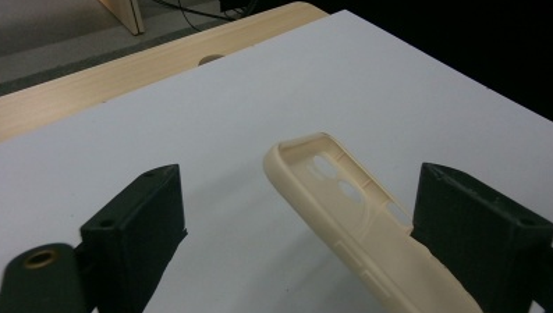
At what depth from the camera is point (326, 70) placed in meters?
0.387

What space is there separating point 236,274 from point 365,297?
96 millimetres

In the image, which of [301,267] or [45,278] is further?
[301,267]

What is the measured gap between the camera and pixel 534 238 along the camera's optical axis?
0.217ft

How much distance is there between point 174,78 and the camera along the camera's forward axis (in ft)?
1.156

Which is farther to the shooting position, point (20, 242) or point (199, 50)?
point (199, 50)

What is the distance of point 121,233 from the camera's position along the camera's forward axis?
6.2 cm

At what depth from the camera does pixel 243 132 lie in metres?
0.308

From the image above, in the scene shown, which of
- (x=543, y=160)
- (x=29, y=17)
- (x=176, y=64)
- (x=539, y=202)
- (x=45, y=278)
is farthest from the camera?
(x=29, y=17)

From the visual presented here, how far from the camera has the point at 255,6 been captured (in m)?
1.336

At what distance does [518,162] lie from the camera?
31.6cm

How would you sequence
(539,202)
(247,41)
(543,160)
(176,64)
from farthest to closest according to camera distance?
(247,41) > (176,64) > (543,160) > (539,202)

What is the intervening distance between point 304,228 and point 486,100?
299 mm

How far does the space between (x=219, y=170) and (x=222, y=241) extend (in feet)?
0.226

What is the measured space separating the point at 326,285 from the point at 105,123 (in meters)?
0.256

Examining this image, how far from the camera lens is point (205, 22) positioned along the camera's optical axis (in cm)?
167.3

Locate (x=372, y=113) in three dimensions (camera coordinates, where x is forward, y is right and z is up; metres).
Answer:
(0.344, 0.109, 0.049)

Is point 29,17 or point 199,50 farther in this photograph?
point 29,17

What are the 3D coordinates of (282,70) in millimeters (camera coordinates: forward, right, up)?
(380, 7, 108)

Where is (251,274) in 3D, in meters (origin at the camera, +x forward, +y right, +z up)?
(0.222, -0.019, -0.087)

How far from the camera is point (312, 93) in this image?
35.6cm

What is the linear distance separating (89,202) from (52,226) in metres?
0.030

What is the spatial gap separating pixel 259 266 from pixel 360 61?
301mm
